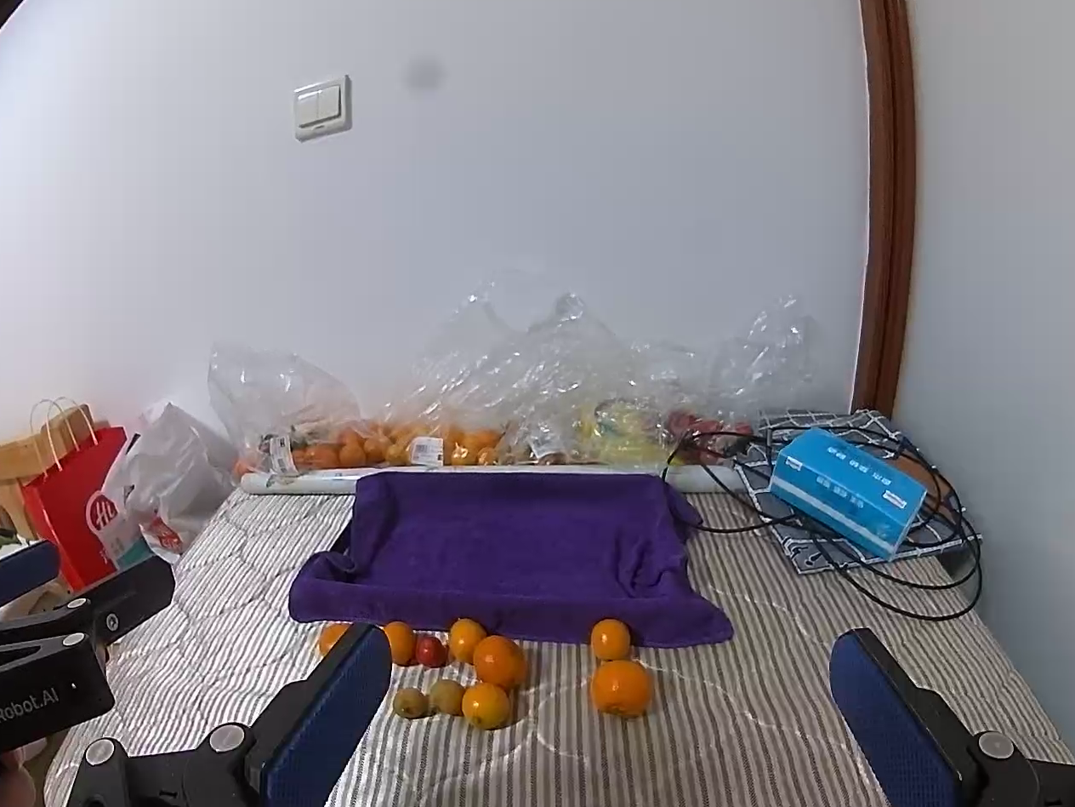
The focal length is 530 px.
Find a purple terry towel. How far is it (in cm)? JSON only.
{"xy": [540, 554], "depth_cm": 51.3}
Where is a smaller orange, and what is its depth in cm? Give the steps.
Location: (497, 662)
Opposite edges: (475, 651), (526, 671)
Apparent span = √((526 − 475)² + (671 − 651)²) = 55 px
True span ≈ 4.0 cm
Depth = focal length × true span ÷ apparent span = 530 × 4.0 ÷ 55 = 38.5 cm
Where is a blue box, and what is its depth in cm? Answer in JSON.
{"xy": [828, 477], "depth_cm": 49.6}
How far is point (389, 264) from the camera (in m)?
0.634
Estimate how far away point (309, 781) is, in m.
0.069
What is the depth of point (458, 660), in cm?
40.1
